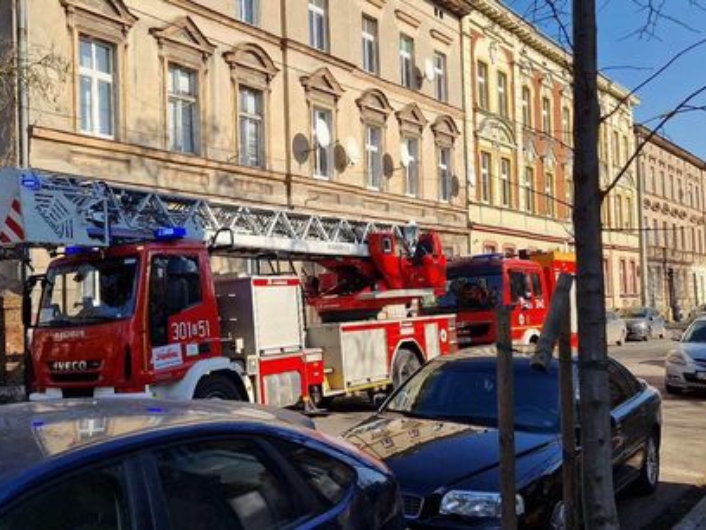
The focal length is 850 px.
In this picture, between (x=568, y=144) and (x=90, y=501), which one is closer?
(x=90, y=501)

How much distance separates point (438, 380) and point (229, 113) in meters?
15.0

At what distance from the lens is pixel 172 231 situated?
991 centimetres

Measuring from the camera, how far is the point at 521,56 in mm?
5075

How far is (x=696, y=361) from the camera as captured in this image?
15698 millimetres

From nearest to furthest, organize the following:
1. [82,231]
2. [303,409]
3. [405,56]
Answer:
[82,231] → [303,409] → [405,56]

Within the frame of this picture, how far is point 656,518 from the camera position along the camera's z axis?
7.12m

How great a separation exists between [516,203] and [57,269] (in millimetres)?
29672

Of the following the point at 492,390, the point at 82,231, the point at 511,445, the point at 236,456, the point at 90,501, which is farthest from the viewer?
the point at 82,231

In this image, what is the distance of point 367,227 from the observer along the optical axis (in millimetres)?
14791

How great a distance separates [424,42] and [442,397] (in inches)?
1003

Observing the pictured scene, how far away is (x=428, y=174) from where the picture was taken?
30.7 meters

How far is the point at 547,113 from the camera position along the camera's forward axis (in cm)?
4007

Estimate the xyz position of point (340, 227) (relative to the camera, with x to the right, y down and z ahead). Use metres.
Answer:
(-0.22, -0.61, 14.10)

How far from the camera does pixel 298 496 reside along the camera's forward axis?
3297mm

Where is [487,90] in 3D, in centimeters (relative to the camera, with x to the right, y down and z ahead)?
(543, -710, 3538)

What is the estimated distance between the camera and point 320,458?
3550 mm

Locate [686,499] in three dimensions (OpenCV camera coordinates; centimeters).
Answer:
(293, 207, 783)

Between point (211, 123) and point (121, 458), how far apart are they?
1838cm

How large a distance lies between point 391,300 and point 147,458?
11.6m

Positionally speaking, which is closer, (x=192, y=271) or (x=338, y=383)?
(x=192, y=271)

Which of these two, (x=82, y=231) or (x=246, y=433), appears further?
(x=82, y=231)

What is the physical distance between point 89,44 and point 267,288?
361 inches
